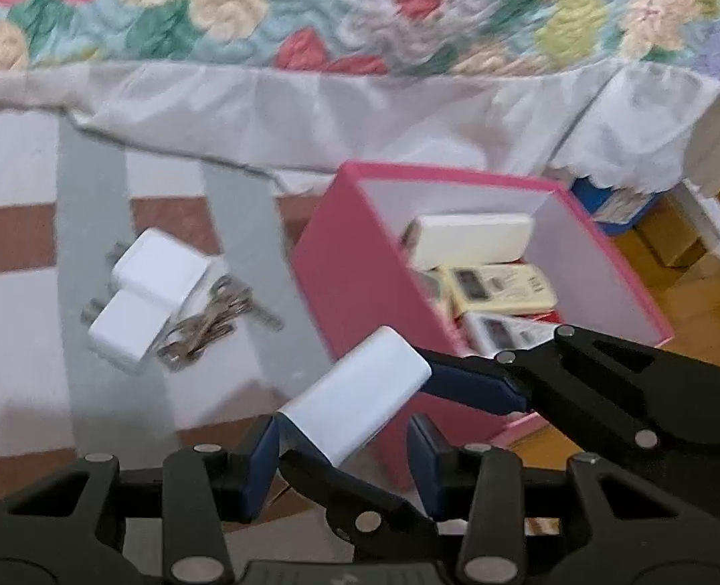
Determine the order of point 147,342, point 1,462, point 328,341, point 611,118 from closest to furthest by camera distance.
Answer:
point 1,462 < point 147,342 < point 328,341 < point 611,118

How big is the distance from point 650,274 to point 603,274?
0.388 metres

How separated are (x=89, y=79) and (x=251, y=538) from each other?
35.8cm

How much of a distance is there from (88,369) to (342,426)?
0.691ft

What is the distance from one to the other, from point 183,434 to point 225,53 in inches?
11.73

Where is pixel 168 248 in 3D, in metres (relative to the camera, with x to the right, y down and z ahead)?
(-0.133, -0.031, 0.329)

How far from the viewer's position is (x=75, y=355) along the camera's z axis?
0.928 ft

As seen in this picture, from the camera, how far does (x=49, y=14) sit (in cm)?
28.1

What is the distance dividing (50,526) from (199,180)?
1.320ft

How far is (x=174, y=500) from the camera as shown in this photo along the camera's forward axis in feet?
0.250

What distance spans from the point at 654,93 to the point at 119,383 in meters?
0.710

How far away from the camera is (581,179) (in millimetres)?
647

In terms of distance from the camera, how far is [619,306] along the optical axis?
45.7cm

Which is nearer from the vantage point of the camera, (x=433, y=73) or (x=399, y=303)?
(x=399, y=303)

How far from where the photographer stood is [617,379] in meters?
0.152

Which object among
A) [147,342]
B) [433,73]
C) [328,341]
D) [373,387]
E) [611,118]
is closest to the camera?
[373,387]

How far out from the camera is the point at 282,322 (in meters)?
0.372

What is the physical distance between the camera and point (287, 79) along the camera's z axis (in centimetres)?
40.5

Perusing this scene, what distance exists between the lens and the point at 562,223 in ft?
1.646

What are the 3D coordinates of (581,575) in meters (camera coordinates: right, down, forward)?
(0.031, 0.038, 0.055)

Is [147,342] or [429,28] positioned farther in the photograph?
[429,28]

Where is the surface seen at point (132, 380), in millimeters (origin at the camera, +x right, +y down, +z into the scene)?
(-145, 55, 291)

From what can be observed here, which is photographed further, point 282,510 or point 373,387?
point 282,510
